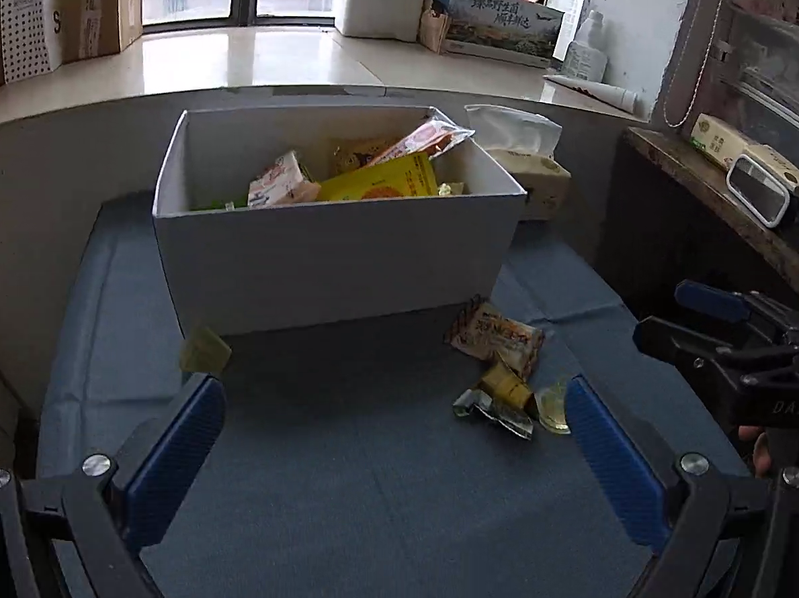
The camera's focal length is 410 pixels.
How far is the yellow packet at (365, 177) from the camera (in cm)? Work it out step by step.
Actual size ≈ 9.4 cm
Endpoints: (328, 180), (433, 173)
Size in the image = √((433 - 328)² + (180 - 173)²) = 105 px
Distance = focal length · actual size / size in the image = 410 · 9.4 / 105 = 36.7 cm
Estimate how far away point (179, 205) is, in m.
0.33
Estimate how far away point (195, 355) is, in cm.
26.7
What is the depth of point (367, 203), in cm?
28.0
